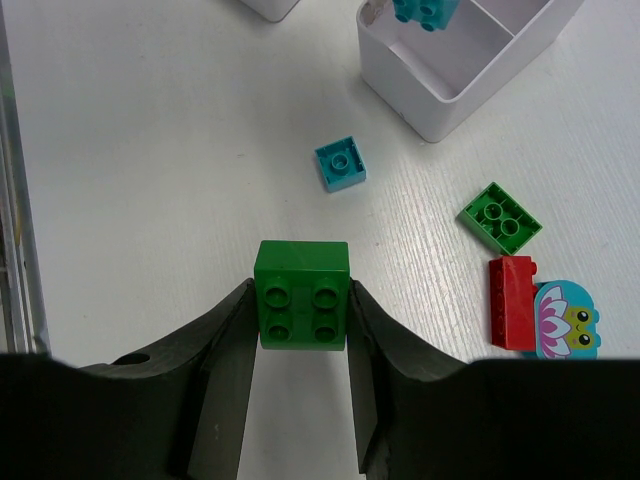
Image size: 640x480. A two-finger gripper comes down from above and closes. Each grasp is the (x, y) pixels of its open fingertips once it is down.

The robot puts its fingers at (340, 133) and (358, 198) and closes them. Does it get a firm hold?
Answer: Yes

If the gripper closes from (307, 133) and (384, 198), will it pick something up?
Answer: Yes

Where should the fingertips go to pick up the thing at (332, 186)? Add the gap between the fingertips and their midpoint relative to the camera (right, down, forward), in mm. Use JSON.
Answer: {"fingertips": [[310, 180], [373, 156]], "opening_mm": 54, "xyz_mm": [17, -63, 318]}

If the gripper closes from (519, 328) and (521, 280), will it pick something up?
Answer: No

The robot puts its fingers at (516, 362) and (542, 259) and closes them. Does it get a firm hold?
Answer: Yes

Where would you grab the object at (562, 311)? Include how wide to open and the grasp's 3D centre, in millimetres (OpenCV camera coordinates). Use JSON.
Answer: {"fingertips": [[532, 245], [541, 364]], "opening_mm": 85, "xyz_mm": [157, 42, 282]}

